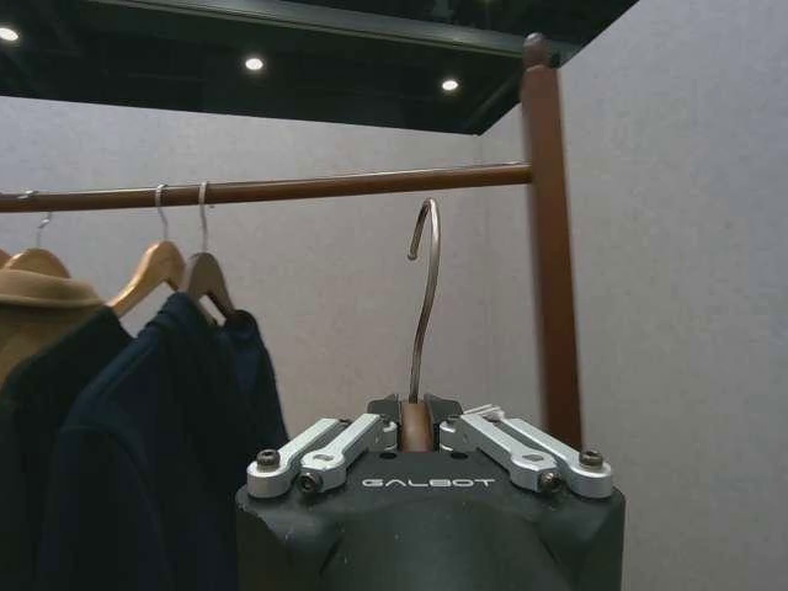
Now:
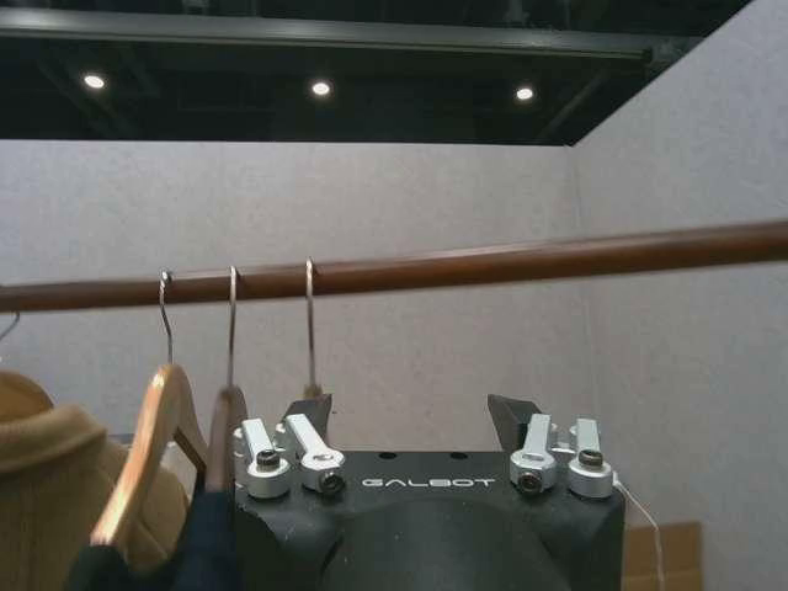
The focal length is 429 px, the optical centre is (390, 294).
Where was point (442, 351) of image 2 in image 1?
[364, 310]
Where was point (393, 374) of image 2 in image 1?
[320, 331]
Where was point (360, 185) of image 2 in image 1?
[292, 159]
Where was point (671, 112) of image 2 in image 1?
hidden
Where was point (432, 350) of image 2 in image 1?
[356, 309]
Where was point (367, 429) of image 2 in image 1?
[296, 379]
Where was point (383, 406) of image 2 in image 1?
[311, 359]
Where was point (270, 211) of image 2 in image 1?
[205, 178]
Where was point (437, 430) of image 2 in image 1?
[359, 379]
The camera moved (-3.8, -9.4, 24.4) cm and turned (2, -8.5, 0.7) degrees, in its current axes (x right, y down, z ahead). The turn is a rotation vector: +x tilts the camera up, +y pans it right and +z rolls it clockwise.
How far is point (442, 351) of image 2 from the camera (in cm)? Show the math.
In image 1: (364, 310)
Lens distortion: small
Without the rotation = (364, 310) rotated by (-2, 8.5, -0.7) degrees = (428, 325)
Parallax in y = 325 - 351 = -26 px
Pixels from centre = 325 - 294 = 31 px
Depth = (focal length × move down - pixels from centre × move ahead) / parallax = (429 × (-9.4) - 31 × 24.4) / (-26) = (-4032.6 - 756.4) / (-26) = -4789 / (-26) = 184.2 cm
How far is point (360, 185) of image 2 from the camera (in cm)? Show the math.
In image 1: (292, 159)
Lens distortion: small
Without the rotation = (292, 159) rotated by (-2, 8.5, -0.7) degrees = (356, 179)
Parallax in y = 179 - 185 = -6 px, too small to triangulate
Depth ≈ 194.2 cm
